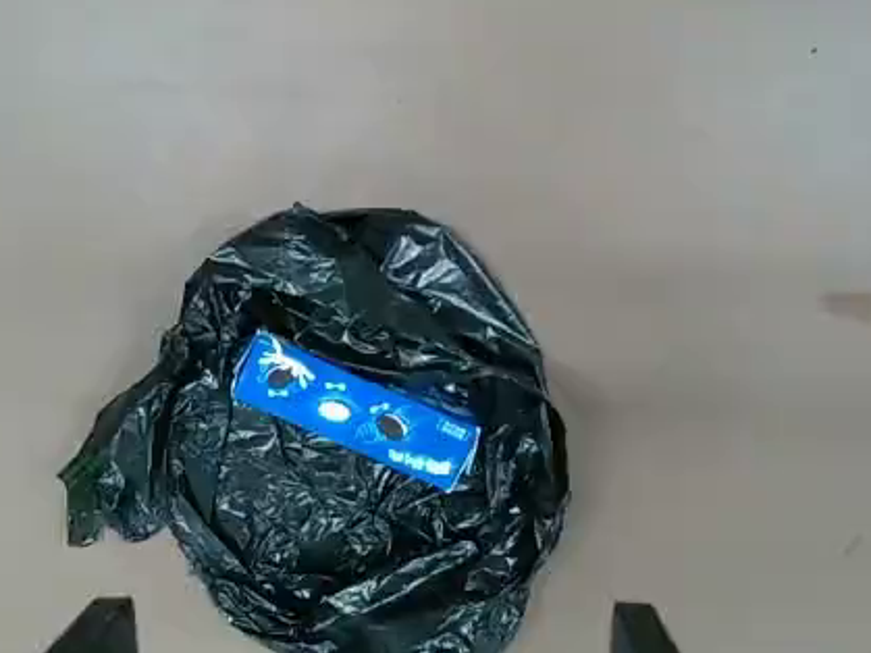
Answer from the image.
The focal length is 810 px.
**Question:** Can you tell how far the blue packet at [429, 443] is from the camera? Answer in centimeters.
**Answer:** About 58.5 centimeters.

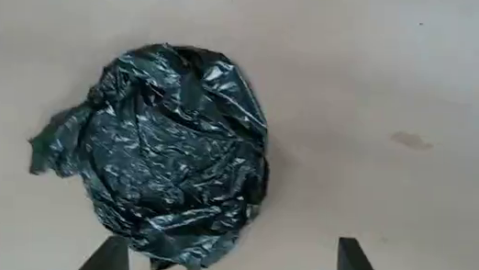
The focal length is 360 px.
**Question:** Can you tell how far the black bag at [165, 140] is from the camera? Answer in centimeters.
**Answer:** About 60.0 centimeters.

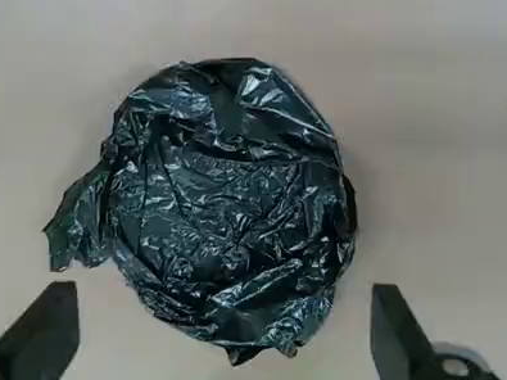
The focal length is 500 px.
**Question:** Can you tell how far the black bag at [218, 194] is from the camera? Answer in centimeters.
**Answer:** About 64.0 centimeters.

